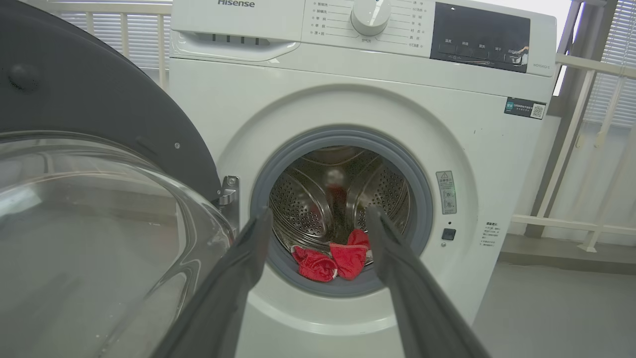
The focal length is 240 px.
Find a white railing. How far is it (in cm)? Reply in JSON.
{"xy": [579, 62], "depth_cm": 75.4}
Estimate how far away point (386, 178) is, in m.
0.71
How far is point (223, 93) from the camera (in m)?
0.37
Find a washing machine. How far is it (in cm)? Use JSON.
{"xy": [360, 102], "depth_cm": 38.0}
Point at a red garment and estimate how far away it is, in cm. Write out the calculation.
Pixel: (316, 265)
Edge pixels: (294, 258), (336, 272)
Size in the image = sqrt((336 - 294)^2 + (272 - 258)^2) = 44 px
True size ≈ 9.4 cm
Distance = focal length * true size / size in the image = 240 * 9.4 / 44 = 51.3 cm
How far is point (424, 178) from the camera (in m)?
0.41
